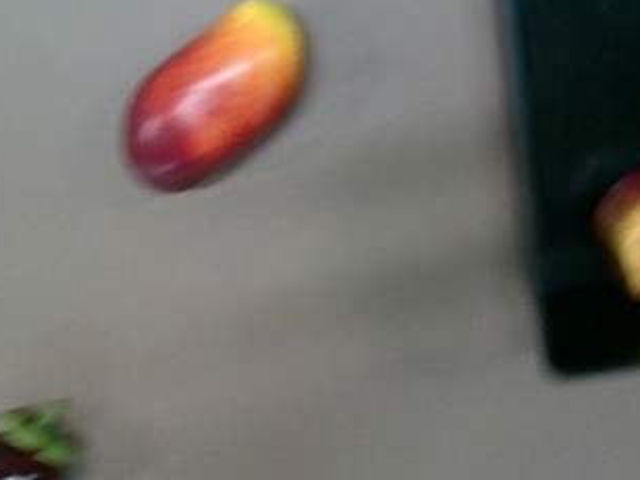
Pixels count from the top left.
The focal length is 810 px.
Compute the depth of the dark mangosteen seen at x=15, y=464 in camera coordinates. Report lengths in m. roughly 0.505 meters
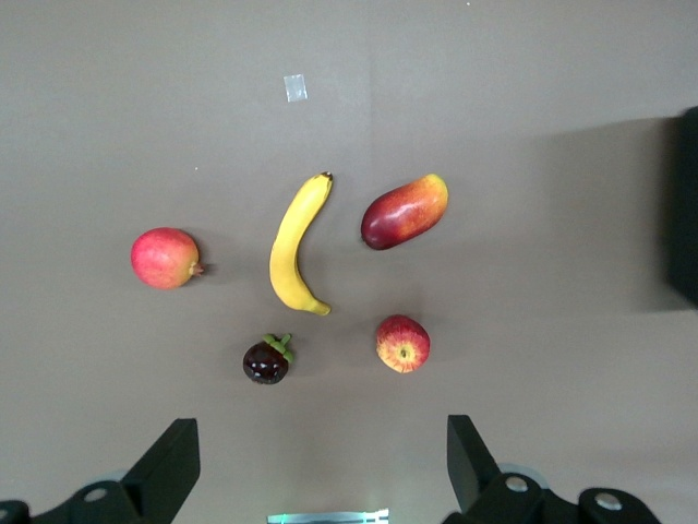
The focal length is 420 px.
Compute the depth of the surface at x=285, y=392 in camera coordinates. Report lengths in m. roughly 0.624 meters
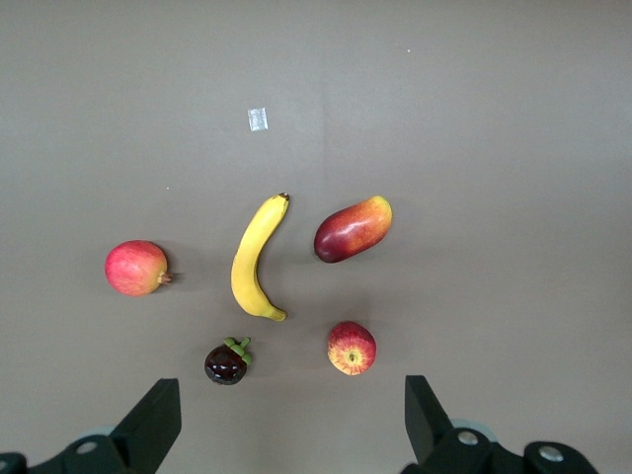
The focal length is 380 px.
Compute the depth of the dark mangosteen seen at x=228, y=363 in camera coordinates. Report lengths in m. roughly 0.548 meters
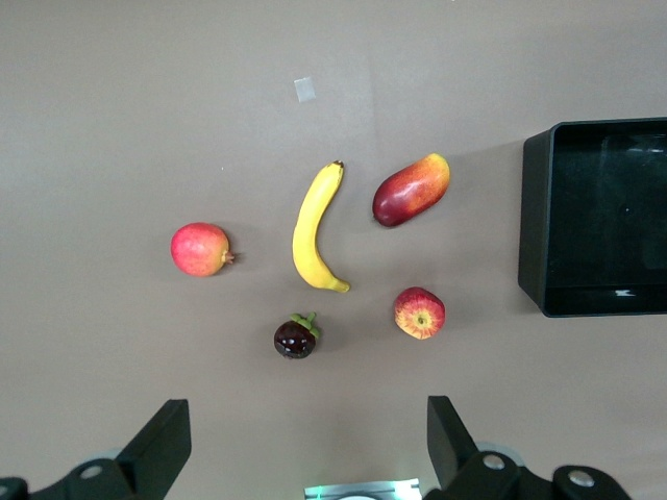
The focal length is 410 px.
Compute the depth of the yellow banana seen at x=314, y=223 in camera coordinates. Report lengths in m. roughly 0.571 meters
